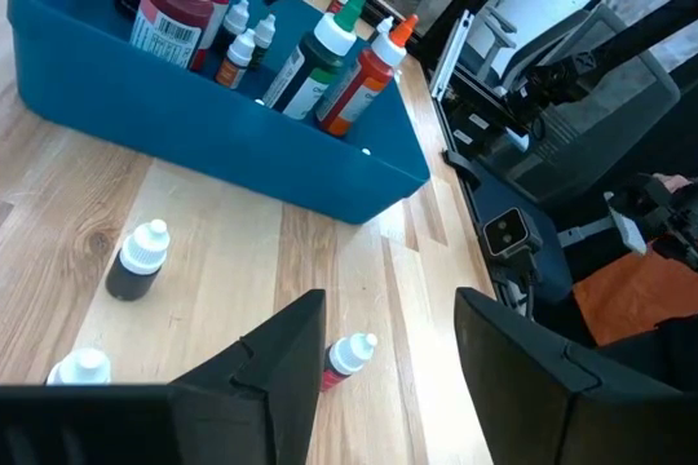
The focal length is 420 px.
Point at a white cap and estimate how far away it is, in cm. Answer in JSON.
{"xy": [144, 247], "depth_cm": 17.4}
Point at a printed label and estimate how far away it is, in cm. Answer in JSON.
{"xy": [164, 36], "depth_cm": 23.3}
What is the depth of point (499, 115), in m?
0.885
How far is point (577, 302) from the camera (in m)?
2.383
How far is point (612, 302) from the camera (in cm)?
221.4
